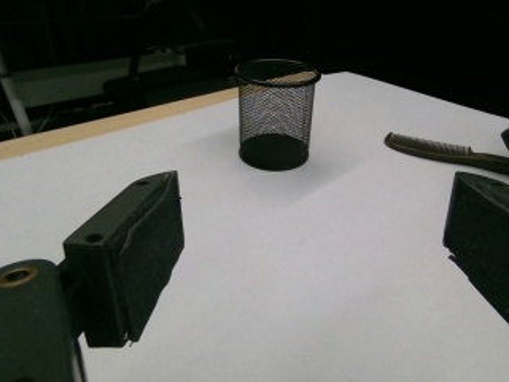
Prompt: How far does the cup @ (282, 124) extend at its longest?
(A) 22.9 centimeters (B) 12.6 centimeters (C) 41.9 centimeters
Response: B

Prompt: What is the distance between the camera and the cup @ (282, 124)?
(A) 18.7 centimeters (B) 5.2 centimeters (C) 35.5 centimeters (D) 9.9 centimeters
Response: C

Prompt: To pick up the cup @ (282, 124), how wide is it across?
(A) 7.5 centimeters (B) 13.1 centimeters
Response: A

